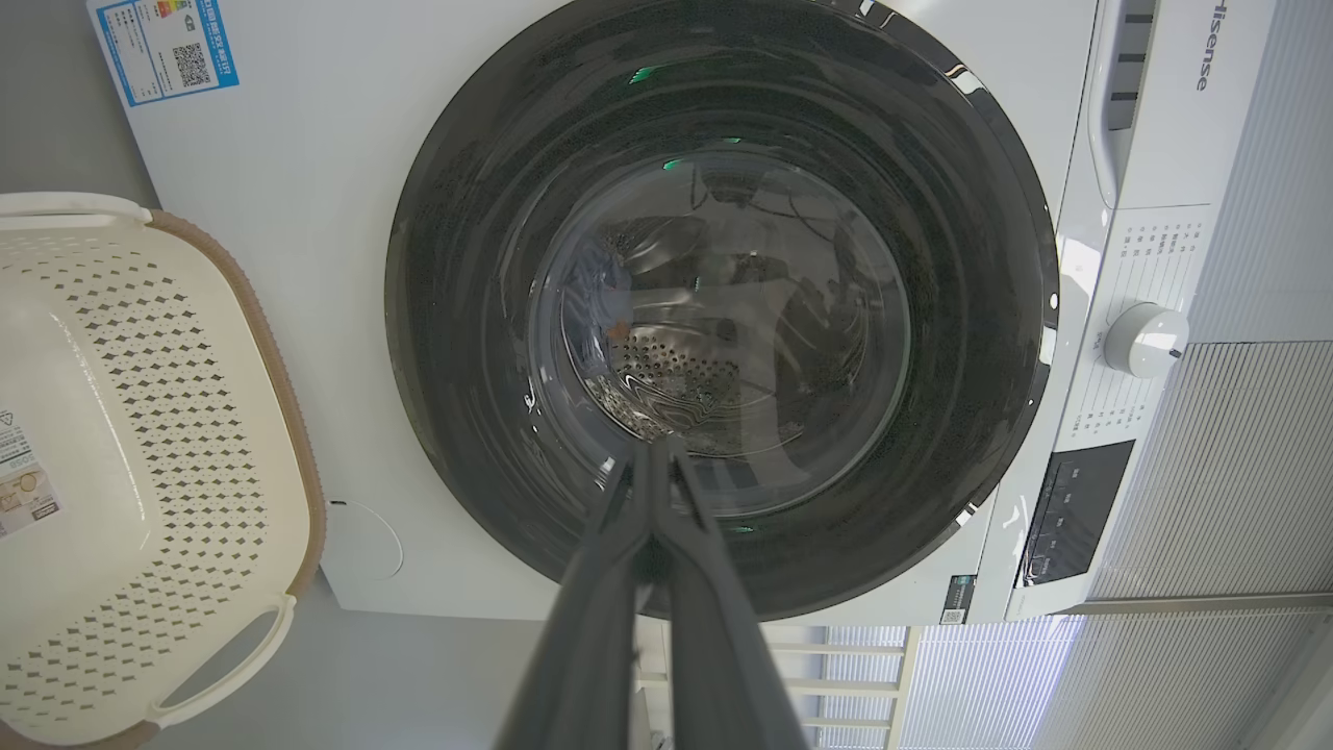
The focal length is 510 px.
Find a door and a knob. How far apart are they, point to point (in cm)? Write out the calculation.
Door: at (470, 311), depth ≈ 35.0 cm
Knob: at (1142, 338), depth ≈ 34.3 cm
Difference across the image ≈ 46.9 cm
Depth difference = 35.0 - 34.3 = 0.7 cm
Total distance = √(difference across the image² + depth difference²) = √(46.9² + 0.7²) = 46.9 cm
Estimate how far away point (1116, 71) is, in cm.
28.5
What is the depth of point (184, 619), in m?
0.33
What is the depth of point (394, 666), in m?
0.66
